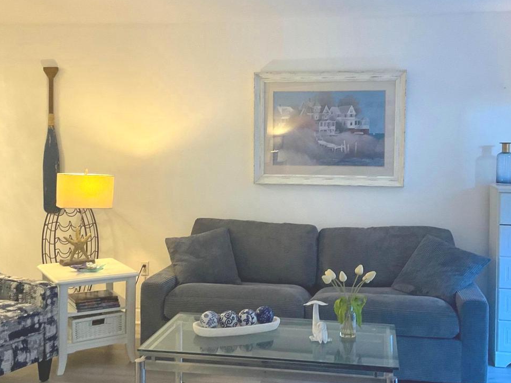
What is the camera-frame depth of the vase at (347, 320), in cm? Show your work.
Edge pixels: (351, 306), (347, 339)
Physical size across the line of sight ≈ 17.4 cm
Apparent size = √((351 − 347)² + (339 − 306)²) = 33 px
Focal length ≈ 640 px
Distance from the camera = focal length × physical size ÷ apparent size = 640 × 17.4 ÷ 33 = 337.5 cm
